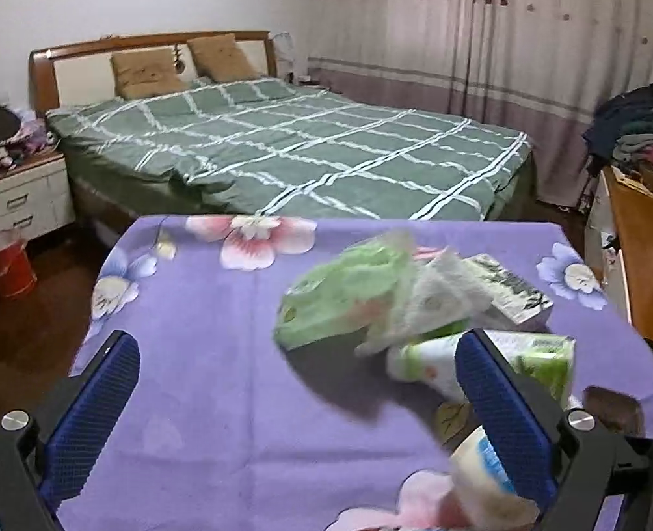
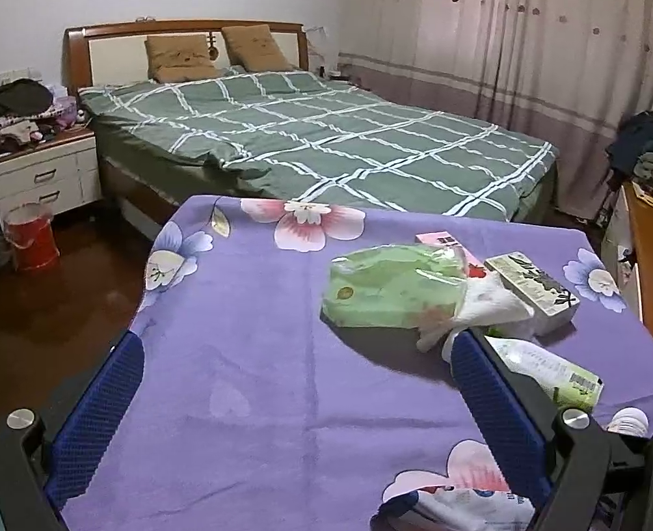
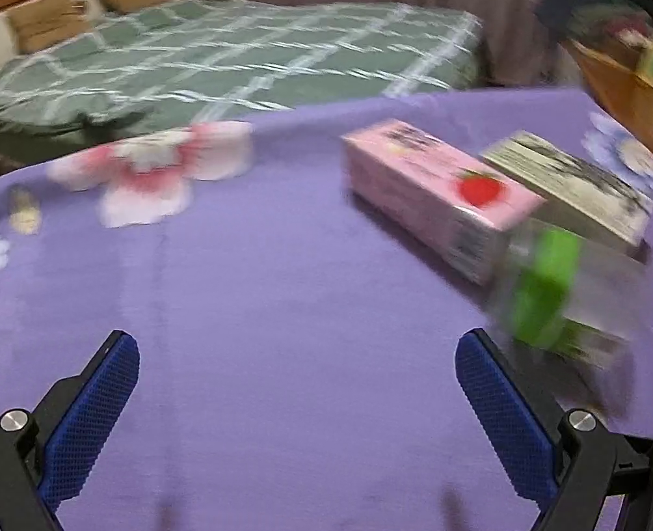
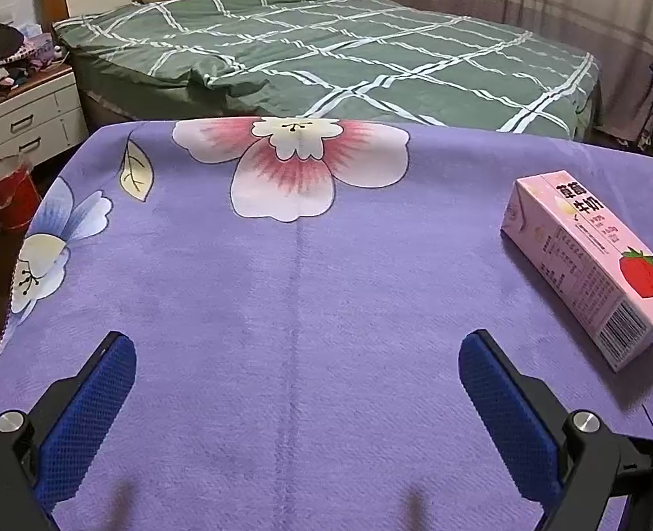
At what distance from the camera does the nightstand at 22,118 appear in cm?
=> 121 centimeters.
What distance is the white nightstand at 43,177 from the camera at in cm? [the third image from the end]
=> 148 centimeters.
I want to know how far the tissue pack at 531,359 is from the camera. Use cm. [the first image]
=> 25 centimeters.
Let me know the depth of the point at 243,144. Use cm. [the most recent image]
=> 26 centimeters.
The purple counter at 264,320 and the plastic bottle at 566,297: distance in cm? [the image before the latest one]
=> 14 centimeters.
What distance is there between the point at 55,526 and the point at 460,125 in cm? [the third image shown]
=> 36 centimeters.
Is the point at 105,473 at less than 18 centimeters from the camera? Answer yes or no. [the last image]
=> Yes.
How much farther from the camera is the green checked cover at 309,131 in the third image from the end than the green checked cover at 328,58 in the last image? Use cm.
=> 61 centimeters.
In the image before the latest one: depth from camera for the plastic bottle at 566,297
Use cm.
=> 14 centimeters.
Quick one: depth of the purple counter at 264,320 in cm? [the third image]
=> 19 centimeters.
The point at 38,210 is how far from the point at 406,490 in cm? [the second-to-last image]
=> 31 centimeters.
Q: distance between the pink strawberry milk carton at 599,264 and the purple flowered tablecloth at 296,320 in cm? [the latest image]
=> 15 centimeters.
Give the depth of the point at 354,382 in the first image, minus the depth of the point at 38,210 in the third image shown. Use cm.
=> 8 centimeters.
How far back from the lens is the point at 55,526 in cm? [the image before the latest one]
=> 4 centimeters.
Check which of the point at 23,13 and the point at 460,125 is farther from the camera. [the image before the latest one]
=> The point at 23,13.
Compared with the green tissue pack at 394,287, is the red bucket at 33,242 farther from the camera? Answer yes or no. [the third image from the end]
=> Yes.
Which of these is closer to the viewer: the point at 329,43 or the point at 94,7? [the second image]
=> The point at 94,7.
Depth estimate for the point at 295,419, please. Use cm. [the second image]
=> 29 centimeters.
